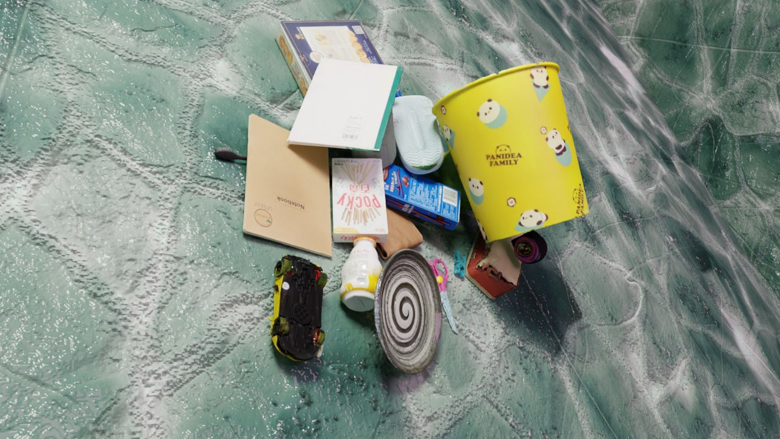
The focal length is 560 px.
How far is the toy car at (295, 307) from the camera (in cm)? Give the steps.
Edges: (299, 256), (294, 360)
Real size parallel to the image plane ≈ 13.5 cm
Size in pixels = √((299 - 294)² + (360 - 256)²) = 104 px
Distance from the camera = focal length · real size / size in pixels = 560 · 13.5 / 104 = 72.7 cm
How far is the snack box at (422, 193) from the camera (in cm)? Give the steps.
Edges: (384, 183), (459, 211)
Real size parallel to the image plane ≈ 14.2 cm
Size in pixels = √((459 - 384)² + (211 - 183)²) = 80 px
Distance from the camera = focal length · real size / size in pixels = 560 · 14.2 / 80 = 99.4 cm
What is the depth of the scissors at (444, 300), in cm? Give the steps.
Edges: (436, 258), (457, 332)
Real size parallel to the image plane ≈ 13.1 cm
Size in pixels = √((457 - 436)² + (332 - 258)²) = 77 px
Distance from the camera = focal length · real size / size in pixels = 560 · 13.1 / 77 = 95.3 cm
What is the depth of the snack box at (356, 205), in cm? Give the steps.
Edges: (351, 157), (352, 242)
Real size parallel to the image plane ≈ 13.6 cm
Size in pixels = √((352 - 351)² + (242 - 157)²) = 85 px
Distance from the camera = focal length · real size / size in pixels = 560 · 13.6 / 85 = 89.6 cm
